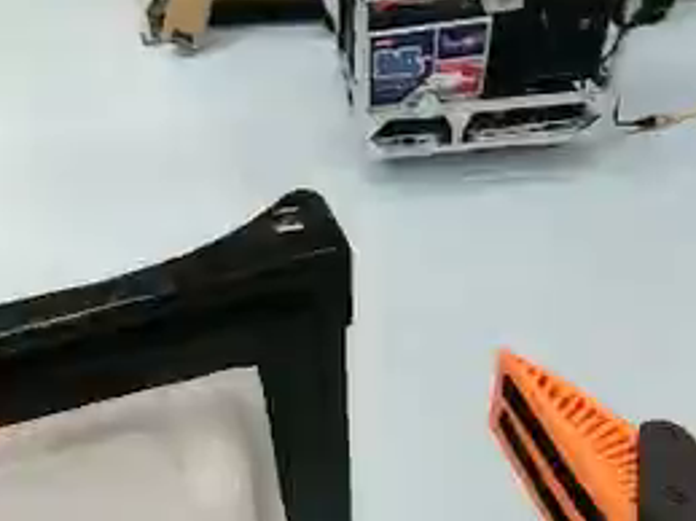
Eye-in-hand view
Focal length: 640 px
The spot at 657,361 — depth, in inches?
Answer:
46.7 inches
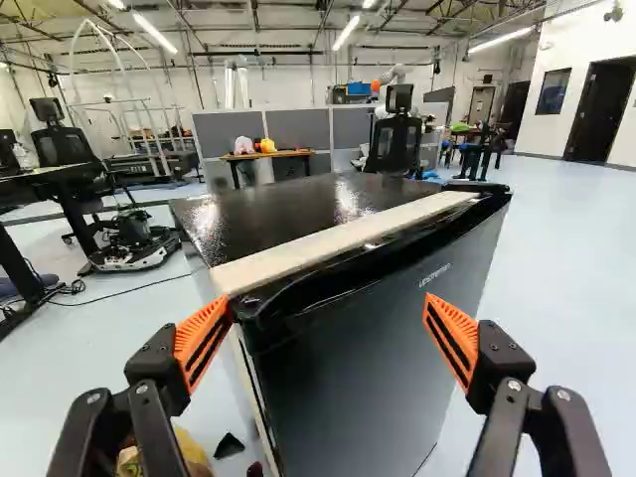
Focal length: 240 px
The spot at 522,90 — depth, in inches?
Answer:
266.3 inches
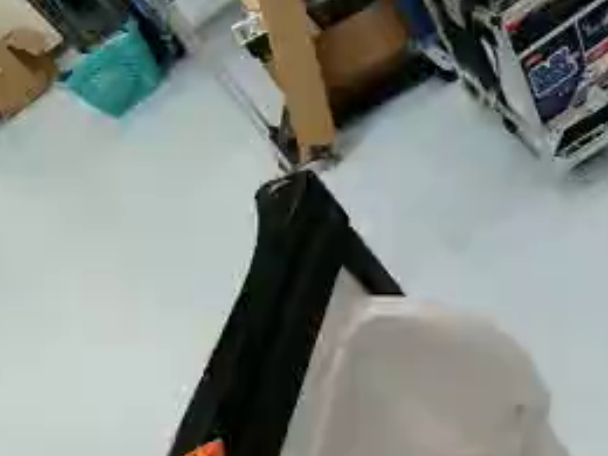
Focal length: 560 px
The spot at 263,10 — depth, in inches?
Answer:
76.1 inches
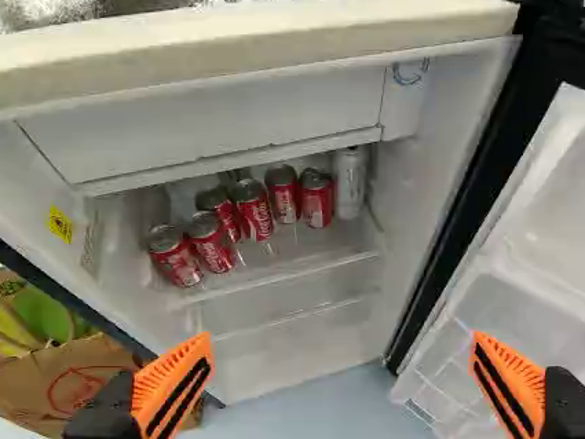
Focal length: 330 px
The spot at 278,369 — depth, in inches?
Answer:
31.0 inches
